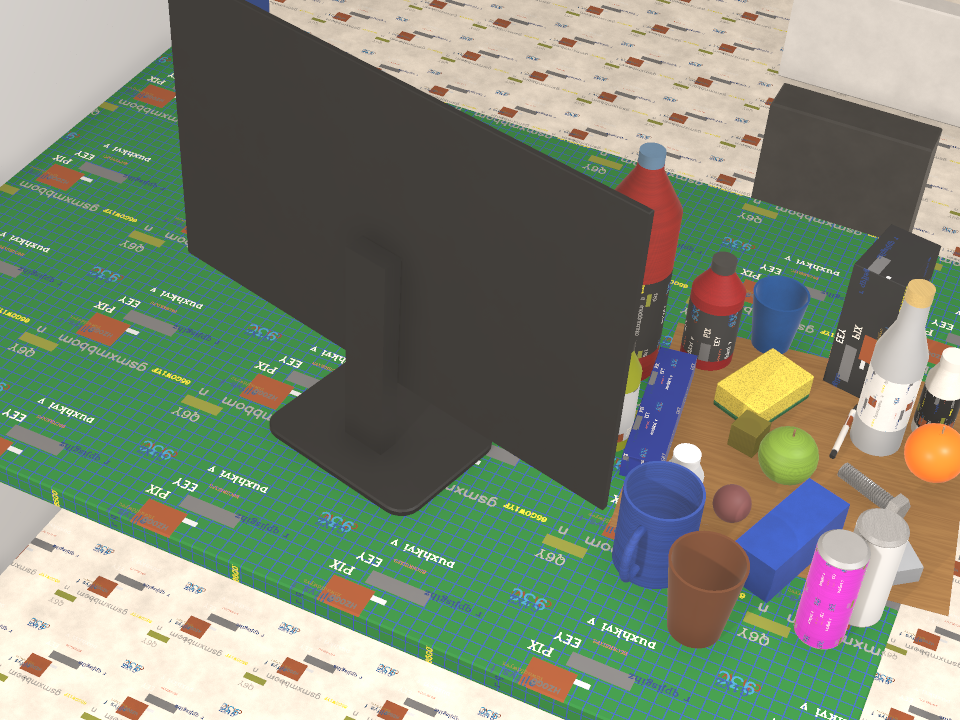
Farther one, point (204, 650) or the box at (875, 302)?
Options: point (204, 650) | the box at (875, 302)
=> point (204, 650)
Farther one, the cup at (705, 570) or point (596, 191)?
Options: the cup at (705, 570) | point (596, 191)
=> the cup at (705, 570)
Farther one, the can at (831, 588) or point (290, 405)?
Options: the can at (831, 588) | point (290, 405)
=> point (290, 405)
